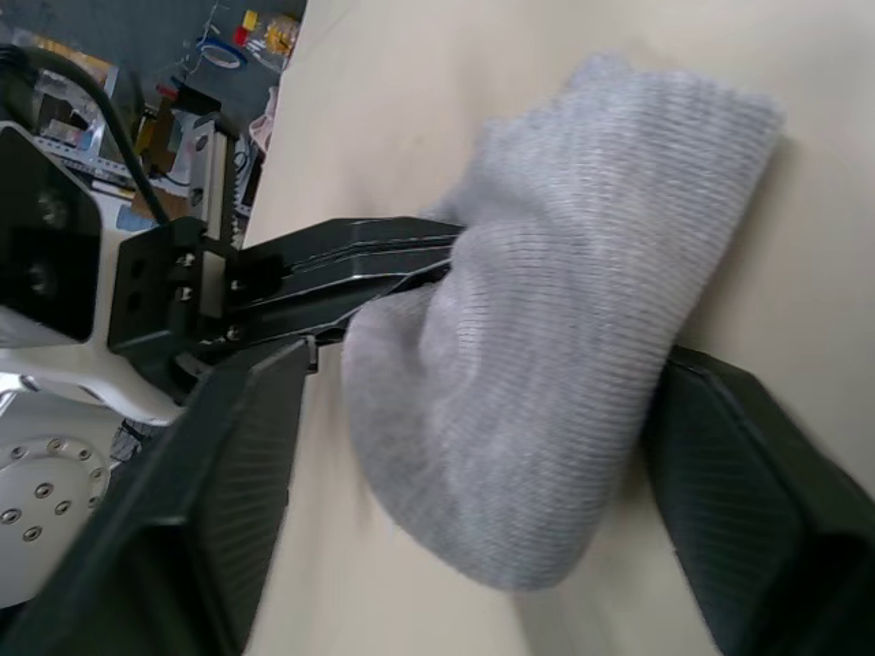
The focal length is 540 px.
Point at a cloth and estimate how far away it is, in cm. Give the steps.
Pixel: (499, 383)
Endpoints: (419, 542), (638, 73)
Span in the image = sqrt((638 - 419)^2 + (542 - 73)^2) = 518 px
Physical span ≈ 8.6 cm
Distance from the camera = focal length * physical span / span in the image = 540 * 8.6 / 518 = 9.0 cm
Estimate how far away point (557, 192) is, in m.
0.08
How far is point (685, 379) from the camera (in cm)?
7.2
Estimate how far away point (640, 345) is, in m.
0.07
